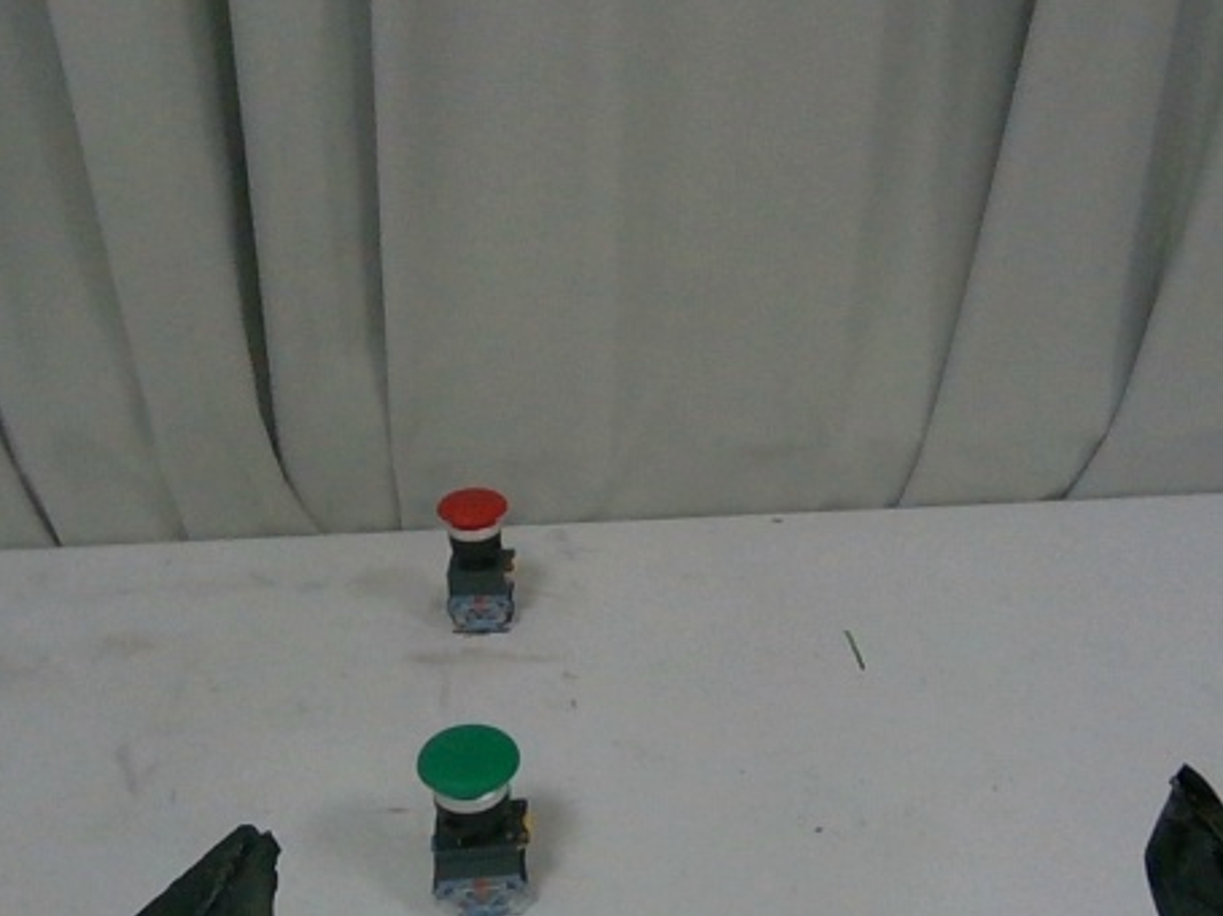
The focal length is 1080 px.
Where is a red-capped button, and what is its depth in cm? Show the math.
Pixel: (478, 507)
Endpoints: (437, 509), (507, 509)
Span in pixels = 507 - 437 = 70 px
Real span ~ 3.8 cm
Distance = focal length * real span / span in pixels = 1080 * 3.8 / 70 = 58.6 cm
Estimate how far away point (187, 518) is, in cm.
69.5
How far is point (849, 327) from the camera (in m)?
0.641
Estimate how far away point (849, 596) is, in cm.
63.2
